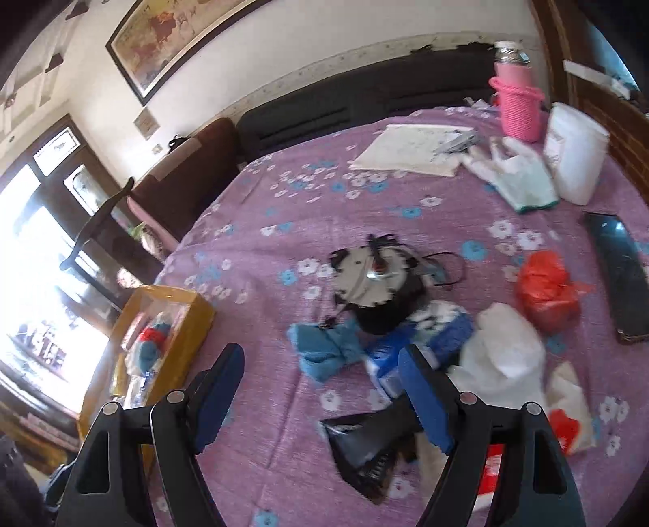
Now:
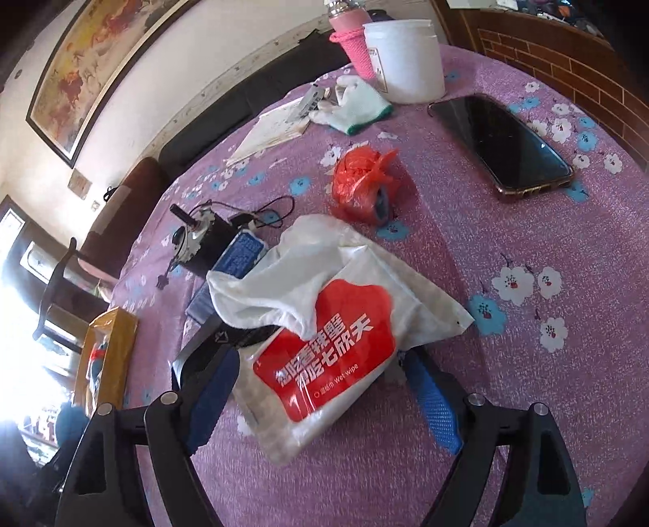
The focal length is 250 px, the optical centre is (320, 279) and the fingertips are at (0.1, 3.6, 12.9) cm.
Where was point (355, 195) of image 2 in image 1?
[550, 310]
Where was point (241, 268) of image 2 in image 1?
[452, 351]
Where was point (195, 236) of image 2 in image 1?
[375, 276]
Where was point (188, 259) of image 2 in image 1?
[367, 304]
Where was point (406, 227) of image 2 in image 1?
[565, 342]
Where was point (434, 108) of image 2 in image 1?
[586, 217]
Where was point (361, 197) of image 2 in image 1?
[553, 314]
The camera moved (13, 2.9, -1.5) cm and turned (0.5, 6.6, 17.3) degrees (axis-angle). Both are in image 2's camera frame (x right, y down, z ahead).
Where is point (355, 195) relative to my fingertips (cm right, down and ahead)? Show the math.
In image 1: (550, 310)
Lens distortion: too large to triangulate
Depth by eye ≈ 15.6 cm
Right of the camera ≈ 2.3 cm
Down from the camera ≈ -5.5 cm
From the fingertips = (right, down, depth) - fingertips = (2.3, -5.5, 15.6) - (0.1, 3.6, 12.9) = (2.2, -9.1, 2.7) cm
Between the fingers? no
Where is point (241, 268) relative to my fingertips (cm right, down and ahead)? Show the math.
In image 1: (452, 351)
Lens distortion: too large to triangulate
Depth by eye ≈ 16.2 cm
Right of the camera ≈ -5.4 cm
Down from the camera ≈ -0.7 cm
From the fingertips = (right, down, depth) - fingertips = (-5.4, -0.7, 16.2) - (0.1, 3.6, 12.9) = (-5.5, -4.3, 3.3) cm
Between the fingers? no
